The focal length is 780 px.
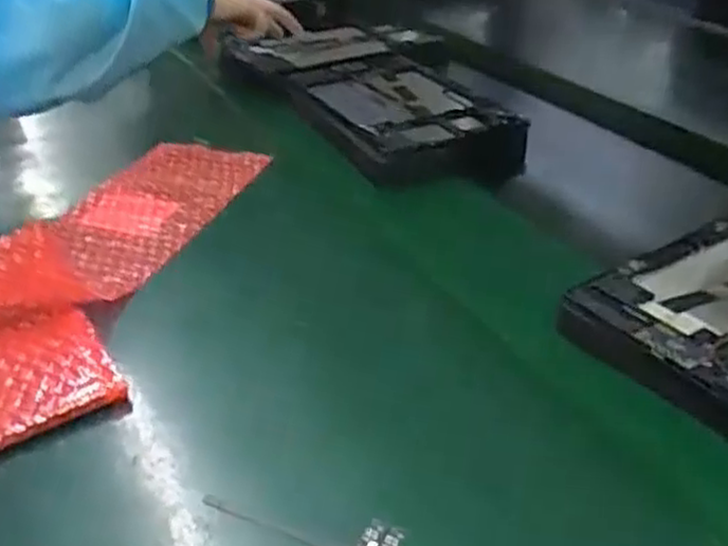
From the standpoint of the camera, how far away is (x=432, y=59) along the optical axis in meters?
0.90

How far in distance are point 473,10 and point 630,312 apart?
79.2cm

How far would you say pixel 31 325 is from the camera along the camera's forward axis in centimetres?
48.6

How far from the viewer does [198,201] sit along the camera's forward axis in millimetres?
629

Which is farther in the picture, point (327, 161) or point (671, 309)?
point (327, 161)

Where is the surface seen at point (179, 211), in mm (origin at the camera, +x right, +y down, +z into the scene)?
(-147, -49, 616)

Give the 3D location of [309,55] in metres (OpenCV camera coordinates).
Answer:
(-0.065, -0.257, 0.914)

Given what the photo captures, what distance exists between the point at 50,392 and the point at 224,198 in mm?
246

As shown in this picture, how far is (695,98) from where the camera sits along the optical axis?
3.013ft

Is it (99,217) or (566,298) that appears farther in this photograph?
(99,217)

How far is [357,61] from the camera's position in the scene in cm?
89.0

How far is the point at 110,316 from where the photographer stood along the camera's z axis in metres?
0.50

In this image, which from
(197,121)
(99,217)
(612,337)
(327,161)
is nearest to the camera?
(612,337)

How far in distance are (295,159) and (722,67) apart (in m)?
0.54

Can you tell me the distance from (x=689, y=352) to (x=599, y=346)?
53 mm

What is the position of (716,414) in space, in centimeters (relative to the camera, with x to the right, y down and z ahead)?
(18.2, 7.3, 40.3)

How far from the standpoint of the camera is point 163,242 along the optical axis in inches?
22.57

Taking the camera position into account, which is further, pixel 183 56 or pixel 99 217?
pixel 183 56

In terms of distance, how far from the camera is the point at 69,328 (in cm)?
47.5

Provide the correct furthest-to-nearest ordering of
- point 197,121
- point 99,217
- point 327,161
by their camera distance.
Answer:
point 197,121, point 327,161, point 99,217

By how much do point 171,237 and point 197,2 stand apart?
0.28 metres

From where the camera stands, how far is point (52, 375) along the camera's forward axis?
1.461ft

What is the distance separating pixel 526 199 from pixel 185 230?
27.0cm
